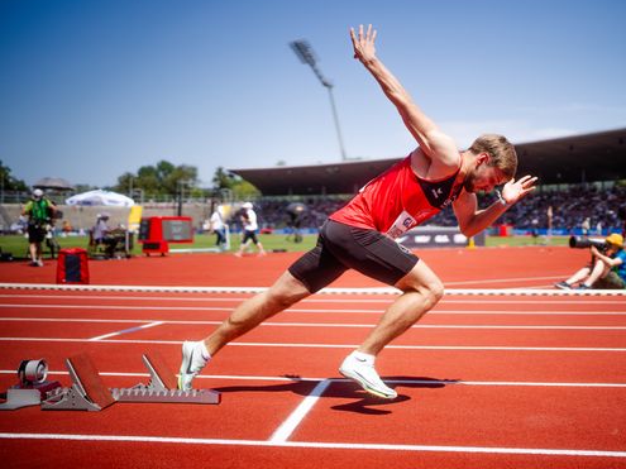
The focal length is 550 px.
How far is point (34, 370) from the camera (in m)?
3.64
